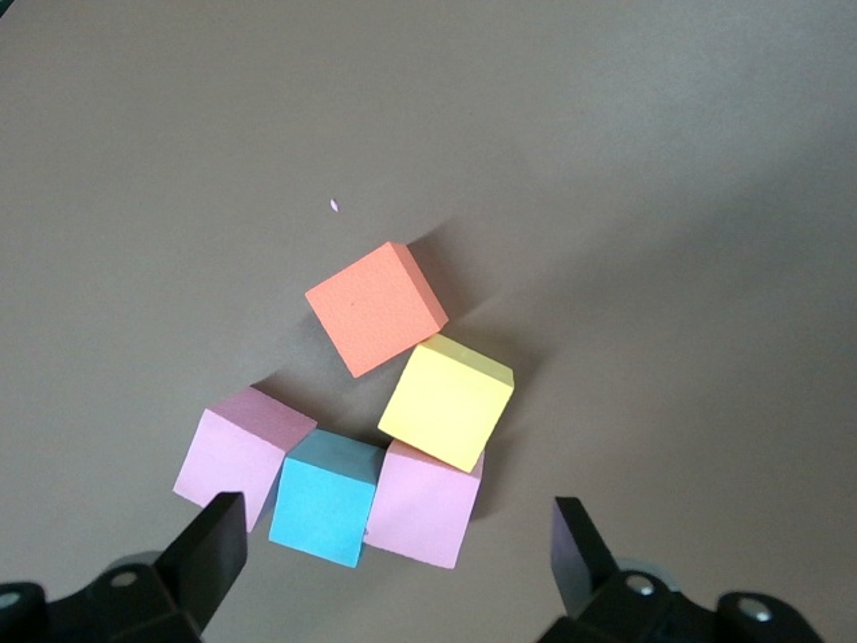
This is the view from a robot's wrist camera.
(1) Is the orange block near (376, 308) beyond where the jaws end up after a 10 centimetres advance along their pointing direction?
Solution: yep
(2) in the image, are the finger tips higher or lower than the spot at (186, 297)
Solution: lower
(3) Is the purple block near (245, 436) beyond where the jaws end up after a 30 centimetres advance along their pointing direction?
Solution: nope
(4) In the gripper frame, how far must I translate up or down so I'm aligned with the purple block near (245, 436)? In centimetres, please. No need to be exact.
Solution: 2 centimetres down
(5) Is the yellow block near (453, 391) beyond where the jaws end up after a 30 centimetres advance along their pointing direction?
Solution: nope
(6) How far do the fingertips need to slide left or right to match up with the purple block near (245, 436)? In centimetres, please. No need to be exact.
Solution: 11 centimetres left
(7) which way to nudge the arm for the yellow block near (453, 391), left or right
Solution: right
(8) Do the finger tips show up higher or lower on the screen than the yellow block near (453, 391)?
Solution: lower
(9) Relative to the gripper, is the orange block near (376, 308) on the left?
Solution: yep
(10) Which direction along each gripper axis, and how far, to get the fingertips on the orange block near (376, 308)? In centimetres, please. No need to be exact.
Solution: 2 centimetres left; 6 centimetres up; 14 centimetres forward
